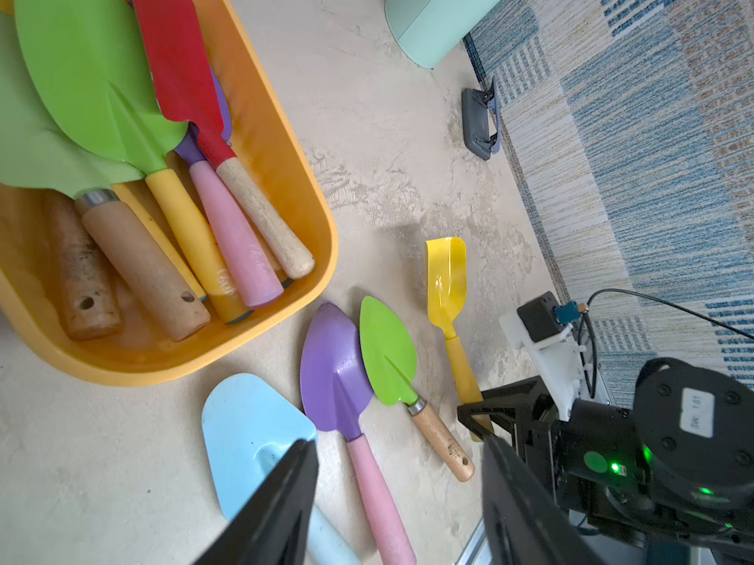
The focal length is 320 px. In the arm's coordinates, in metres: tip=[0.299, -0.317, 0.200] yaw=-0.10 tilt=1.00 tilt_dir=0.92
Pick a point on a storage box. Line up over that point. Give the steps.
Storage box: at (31, 295)
Where the gripper would land: (248, 419)
Offset right in the image ≈ -0.110 m
Offset up in the image ≈ 0.055 m
Image right, in the arm's axes = (cos(yaw), sin(yaw)) = (cos(-0.10), sin(-0.10)) = (0.995, -0.100)
Image up, in the arm's axes = (-sin(yaw), cos(yaw)) = (0.100, 0.995)
Move = offset right × image right + offset up × image up = -0.110 × (0.995, -0.100) + 0.055 × (0.100, 0.995) = (-0.104, 0.066) m
New position = tip + move = (0.299, -0.317) + (-0.104, 0.066) = (0.195, -0.251) m
Length of the move = √((-0.104)² + 0.066²) = 0.123 m
Already lined up (within 0.02 m)? 0.123 ≥ 0.02, so no
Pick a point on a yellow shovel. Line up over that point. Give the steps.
Yellow shovel: at (446, 289)
Where the gripper would land: (248, 419)
Offset right in the image ≈ 0.161 m
Offset up in the image ≈ 0.107 m
Image right, in the arm's axes = (cos(yaw), sin(yaw)) = (cos(-0.10), sin(-0.10)) = (0.995, -0.100)
Image up, in the arm's axes = (-sin(yaw), cos(yaw)) = (0.100, 0.995)
Move = offset right × image right + offset up × image up = 0.161 × (0.995, -0.100) + 0.107 × (0.100, 0.995) = (0.171, 0.090) m
New position = tip + move = (0.299, -0.317) + (0.171, 0.090) = (0.470, -0.227) m
Length of the move = √(0.171² + 0.090²) = 0.193 m
Already lined up (within 0.02 m)? 0.193 ≥ 0.02, so no
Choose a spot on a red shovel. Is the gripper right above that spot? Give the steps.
Red shovel: at (169, 24)
Where the gripper would land: (248, 419)
Offset right in the image ≈ -0.091 m
Offset up in the image ≈ 0.227 m
Image right, in the arm's axes = (cos(yaw), sin(yaw)) = (cos(-0.10), sin(-0.10)) = (0.995, -0.100)
Image up, in the arm's axes = (-sin(yaw), cos(yaw)) = (0.100, 0.995)
Move = offset right × image right + offset up × image up = -0.091 × (0.995, -0.100) + 0.227 × (0.100, 0.995) = (-0.068, 0.235) m
New position = tip + move = (0.299, -0.317) + (-0.068, 0.235) = (0.231, -0.082) m
Length of the move = √((-0.068)² + 0.235²) = 0.245 m
Lined up (within 0.02 m)? 0.245 ≥ 0.02, so no
